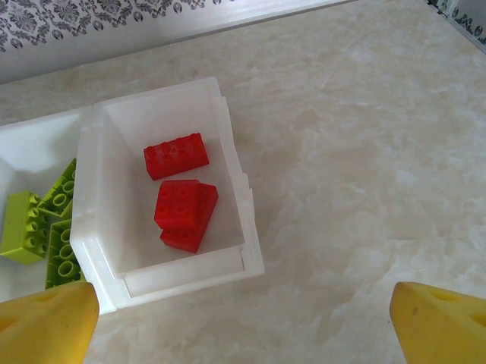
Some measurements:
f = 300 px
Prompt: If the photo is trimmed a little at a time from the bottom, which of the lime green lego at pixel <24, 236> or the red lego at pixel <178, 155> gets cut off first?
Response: The lime green lego

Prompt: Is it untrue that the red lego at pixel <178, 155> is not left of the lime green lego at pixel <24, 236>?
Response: No

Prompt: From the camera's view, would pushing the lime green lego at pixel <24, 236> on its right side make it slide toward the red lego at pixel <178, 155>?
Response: No

